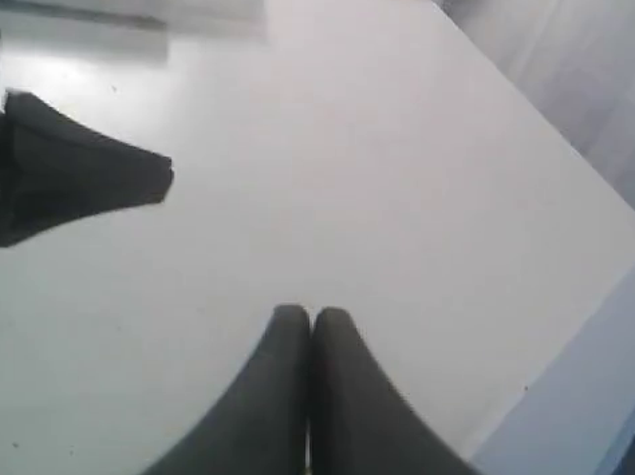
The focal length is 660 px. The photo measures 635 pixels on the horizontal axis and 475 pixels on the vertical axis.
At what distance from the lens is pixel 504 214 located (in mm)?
680

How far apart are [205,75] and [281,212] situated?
0.768 feet

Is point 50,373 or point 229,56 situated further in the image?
point 229,56

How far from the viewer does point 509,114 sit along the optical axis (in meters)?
0.854

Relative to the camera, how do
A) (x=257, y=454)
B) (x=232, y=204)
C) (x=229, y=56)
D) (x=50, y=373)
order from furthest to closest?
(x=229, y=56), (x=232, y=204), (x=50, y=373), (x=257, y=454)

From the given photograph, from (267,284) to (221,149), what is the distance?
17.8 cm

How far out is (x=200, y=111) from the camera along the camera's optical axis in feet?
2.232

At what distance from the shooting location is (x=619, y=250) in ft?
2.247

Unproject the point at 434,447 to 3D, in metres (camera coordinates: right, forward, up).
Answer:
(0.013, 0.078, -0.024)

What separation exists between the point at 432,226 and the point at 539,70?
476 mm

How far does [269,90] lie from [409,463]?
0.704m

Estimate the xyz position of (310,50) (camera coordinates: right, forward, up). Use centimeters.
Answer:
(-1.0, 85.0, 24.6)

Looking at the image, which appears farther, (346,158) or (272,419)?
(346,158)

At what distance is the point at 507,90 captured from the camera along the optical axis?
908 millimetres

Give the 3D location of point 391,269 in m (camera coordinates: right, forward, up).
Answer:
(0.064, 0.577, -0.028)

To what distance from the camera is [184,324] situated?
0.480 m

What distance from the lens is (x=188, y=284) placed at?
507mm

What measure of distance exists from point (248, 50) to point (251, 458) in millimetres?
782

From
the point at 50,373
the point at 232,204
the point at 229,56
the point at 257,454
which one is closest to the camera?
the point at 257,454

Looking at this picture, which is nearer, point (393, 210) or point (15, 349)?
point (15, 349)

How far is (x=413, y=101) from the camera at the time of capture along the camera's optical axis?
815 millimetres

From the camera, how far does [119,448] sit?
404 mm

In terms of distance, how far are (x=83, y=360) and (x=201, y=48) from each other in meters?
0.459
